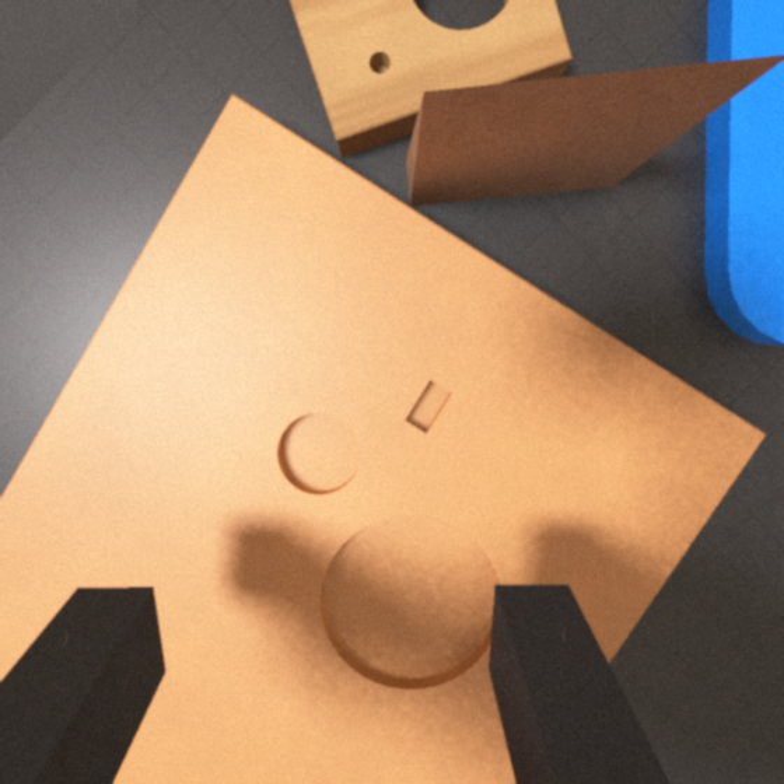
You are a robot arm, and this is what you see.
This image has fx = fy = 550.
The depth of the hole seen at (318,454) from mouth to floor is 4 mm.
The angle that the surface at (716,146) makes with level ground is 90 deg.
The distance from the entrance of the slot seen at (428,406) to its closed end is 4 mm.
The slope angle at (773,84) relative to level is 0 deg.
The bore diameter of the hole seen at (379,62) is 5 mm.
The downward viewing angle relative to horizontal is 85 deg.
